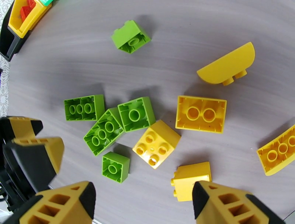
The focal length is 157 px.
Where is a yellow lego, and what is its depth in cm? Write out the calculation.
Position in the image: (200, 113)
Edges: (199, 131), (202, 97)
Size in pixels = √((202 - 199)² + (131 - 97)²) = 34 px
True size ≈ 3.2 cm
Depth = focal length · true size / size in pixels = 157 · 3.2 / 34 = 14.8 cm
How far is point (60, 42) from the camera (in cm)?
22.6
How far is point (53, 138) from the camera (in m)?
0.139
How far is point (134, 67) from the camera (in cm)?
18.2
